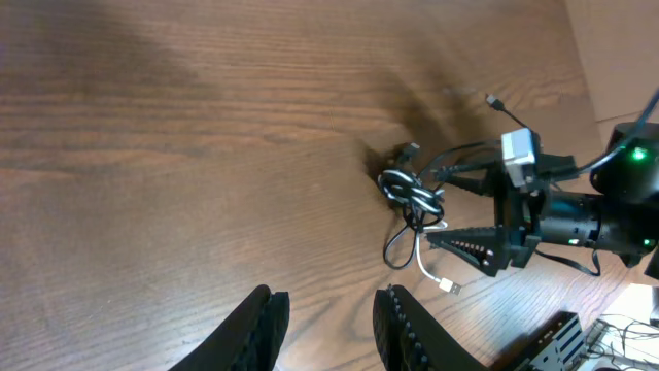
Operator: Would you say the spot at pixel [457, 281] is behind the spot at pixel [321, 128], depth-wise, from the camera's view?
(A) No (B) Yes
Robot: (B)
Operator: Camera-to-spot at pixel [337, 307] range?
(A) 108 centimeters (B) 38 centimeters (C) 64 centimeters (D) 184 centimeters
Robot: (B)
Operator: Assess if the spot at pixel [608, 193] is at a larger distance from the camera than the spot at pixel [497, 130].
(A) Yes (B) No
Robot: (B)
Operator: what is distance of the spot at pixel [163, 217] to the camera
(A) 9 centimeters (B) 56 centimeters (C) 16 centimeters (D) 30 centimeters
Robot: (D)
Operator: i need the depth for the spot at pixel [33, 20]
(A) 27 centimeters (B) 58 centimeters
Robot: (A)
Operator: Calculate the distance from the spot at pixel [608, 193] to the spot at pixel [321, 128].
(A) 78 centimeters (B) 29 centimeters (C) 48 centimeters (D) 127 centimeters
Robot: (B)
